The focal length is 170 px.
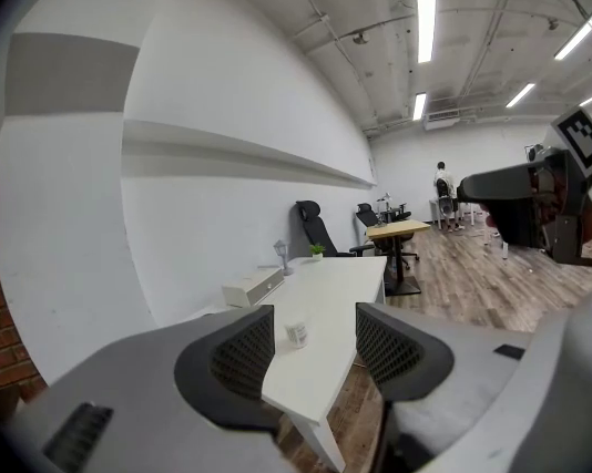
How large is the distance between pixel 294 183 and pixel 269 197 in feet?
1.159

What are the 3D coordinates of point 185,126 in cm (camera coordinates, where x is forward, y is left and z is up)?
(51.2, 43.9, 40.7)

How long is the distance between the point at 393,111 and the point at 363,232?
345.9 cm

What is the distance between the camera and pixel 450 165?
3421 mm

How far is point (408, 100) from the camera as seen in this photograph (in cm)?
275.3

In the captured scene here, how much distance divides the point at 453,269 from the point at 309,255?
1.953 meters

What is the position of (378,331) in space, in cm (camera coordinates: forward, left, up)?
(8.5, -4.6, -5.7)

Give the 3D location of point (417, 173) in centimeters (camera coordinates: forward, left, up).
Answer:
(402.6, -363.5, 185.7)

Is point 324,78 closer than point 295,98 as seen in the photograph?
No

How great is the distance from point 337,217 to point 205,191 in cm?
170.6

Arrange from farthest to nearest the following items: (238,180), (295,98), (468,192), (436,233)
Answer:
(436,233) > (295,98) > (238,180) > (468,192)

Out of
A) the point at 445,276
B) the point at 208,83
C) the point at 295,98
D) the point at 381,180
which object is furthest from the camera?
the point at 381,180

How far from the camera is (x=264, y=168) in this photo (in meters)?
1.096

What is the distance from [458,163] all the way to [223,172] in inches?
233.29

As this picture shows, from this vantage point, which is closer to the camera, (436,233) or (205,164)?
(205,164)

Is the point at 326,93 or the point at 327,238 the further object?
the point at 326,93

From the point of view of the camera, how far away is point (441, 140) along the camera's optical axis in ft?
11.157

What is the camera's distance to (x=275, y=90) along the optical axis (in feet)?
3.130

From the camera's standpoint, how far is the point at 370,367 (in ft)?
0.296

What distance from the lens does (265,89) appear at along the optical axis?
2.841 feet

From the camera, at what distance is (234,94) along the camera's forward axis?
67.7 centimetres

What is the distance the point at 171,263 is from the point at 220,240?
254 mm

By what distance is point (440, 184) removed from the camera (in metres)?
2.911
